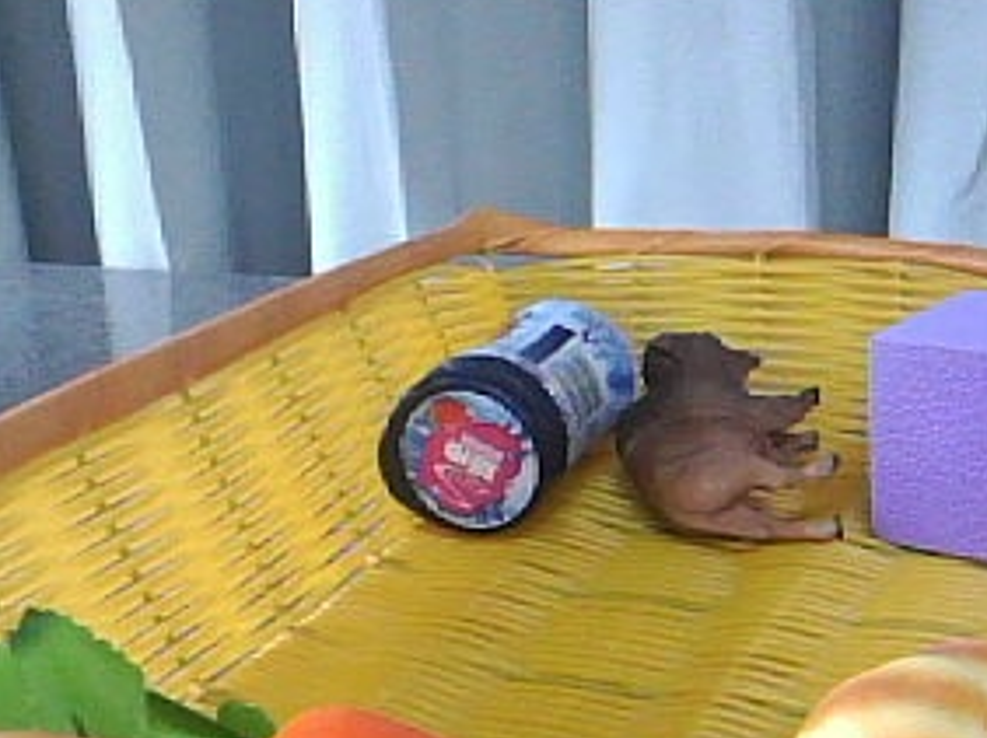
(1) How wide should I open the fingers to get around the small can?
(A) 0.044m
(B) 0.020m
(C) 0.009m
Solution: A
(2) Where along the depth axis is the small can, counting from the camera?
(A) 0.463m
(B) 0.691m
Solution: A
